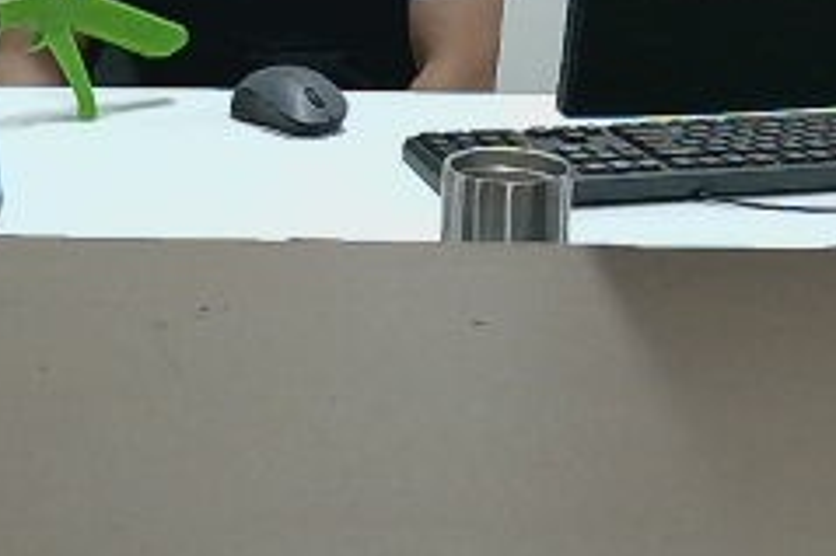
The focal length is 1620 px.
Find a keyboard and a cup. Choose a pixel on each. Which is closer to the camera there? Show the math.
Keyboard: at (799, 152), depth ≈ 113.0 cm
Cup: at (501, 194), depth ≈ 69.6 cm
Depths: 69.6 < 113.0
Answer: cup
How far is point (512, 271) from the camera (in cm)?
64.1
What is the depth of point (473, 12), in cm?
154.8
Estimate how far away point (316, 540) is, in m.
0.44
